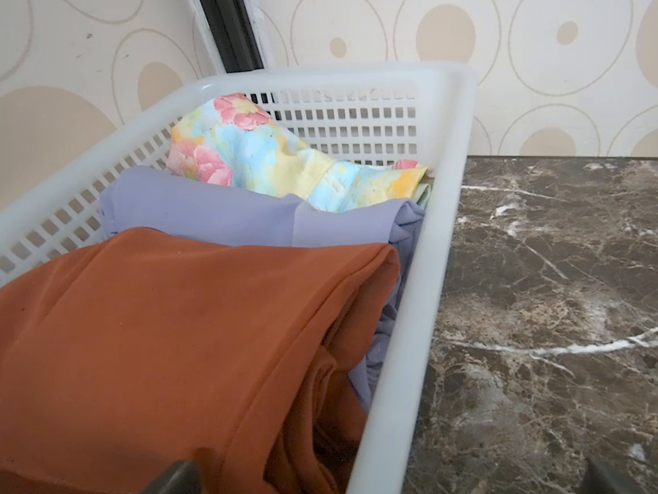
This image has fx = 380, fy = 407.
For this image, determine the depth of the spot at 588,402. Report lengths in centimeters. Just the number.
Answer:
18.9
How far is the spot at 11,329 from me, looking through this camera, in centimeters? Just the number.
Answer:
20.0
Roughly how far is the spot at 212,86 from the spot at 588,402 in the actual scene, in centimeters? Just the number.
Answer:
38.2
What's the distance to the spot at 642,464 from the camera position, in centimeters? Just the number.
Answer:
16.3
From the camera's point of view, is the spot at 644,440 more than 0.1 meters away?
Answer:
yes
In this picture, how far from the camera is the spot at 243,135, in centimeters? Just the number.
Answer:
30.8
